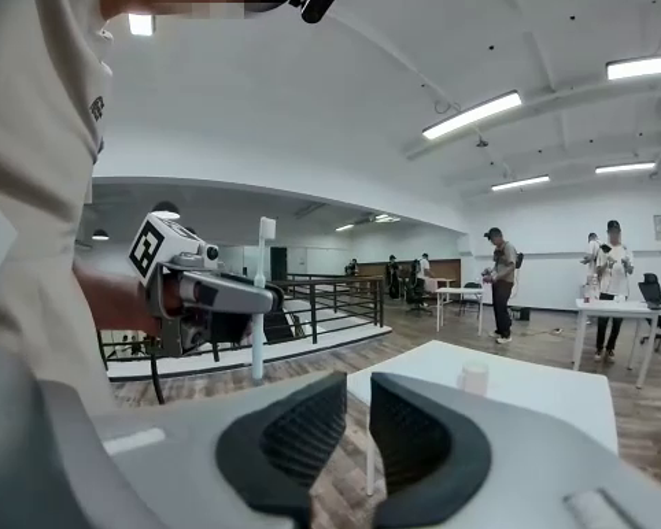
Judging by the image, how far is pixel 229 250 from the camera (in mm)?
5711

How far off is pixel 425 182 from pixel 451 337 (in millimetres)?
3356

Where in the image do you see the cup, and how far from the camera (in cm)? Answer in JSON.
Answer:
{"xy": [472, 377], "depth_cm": 46.2}

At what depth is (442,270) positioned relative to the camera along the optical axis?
572.9 cm

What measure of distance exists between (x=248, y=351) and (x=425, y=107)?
436.1cm

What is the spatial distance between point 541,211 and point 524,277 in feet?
5.77

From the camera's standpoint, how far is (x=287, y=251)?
5.41 m

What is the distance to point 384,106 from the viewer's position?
266.1cm

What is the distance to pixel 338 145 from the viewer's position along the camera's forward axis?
303.4cm

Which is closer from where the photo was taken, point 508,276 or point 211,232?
point 508,276

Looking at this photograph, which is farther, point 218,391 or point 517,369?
point 218,391

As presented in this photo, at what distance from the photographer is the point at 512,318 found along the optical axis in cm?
340.5

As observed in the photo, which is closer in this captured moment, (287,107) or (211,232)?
(287,107)

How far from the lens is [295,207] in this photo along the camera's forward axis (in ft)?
18.09

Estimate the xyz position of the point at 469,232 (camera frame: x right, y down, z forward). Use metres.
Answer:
(4.018, -0.977, 5.181)

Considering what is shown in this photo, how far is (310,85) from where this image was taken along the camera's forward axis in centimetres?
237.0

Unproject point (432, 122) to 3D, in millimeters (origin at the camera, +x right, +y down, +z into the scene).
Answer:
(1659, -2440, 2855)

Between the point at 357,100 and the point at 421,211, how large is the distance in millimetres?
2488
